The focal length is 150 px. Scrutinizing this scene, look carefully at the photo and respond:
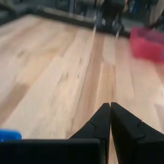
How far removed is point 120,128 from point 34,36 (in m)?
0.51

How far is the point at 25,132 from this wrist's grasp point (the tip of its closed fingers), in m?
0.17

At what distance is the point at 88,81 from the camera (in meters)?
0.36

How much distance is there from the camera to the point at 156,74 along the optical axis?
1.452 feet

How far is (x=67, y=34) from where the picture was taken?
1.929ft

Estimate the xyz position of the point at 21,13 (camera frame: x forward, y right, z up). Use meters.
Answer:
(0.667, -0.258, 0.294)

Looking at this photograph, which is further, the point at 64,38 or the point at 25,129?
the point at 64,38

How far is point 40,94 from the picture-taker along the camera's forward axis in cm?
29.7

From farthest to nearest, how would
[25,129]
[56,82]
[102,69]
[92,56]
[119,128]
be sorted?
1. [92,56]
2. [102,69]
3. [56,82]
4. [25,129]
5. [119,128]

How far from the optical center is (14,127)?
0.758ft

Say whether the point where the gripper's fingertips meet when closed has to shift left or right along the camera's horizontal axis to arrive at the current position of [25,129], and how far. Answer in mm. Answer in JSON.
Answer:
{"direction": "left", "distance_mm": 106}

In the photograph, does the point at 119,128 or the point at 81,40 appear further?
the point at 81,40

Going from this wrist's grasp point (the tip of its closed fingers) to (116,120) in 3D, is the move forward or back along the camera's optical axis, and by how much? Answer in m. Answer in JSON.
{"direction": "back", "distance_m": 0.027}

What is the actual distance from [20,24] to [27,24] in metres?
0.03

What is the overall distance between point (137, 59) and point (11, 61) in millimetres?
394

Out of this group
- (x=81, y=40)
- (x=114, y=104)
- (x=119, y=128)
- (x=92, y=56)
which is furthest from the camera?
(x=81, y=40)

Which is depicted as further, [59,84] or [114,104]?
[59,84]

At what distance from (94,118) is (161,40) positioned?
0.70 meters

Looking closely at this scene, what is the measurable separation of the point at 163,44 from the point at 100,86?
1.586ft

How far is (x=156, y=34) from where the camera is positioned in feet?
2.08

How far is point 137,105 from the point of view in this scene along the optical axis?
0.31 m

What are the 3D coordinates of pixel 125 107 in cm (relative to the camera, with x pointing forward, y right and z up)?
(30.0, 9.1, -5.4)

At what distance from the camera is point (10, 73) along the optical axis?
0.34 m

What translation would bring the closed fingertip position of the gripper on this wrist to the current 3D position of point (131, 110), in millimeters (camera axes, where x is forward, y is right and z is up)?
(188, 80, -38)

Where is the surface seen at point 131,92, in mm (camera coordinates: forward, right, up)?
(346, 119, -25)

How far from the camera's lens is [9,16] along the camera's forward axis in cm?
59.7

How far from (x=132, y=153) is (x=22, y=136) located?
0.20m
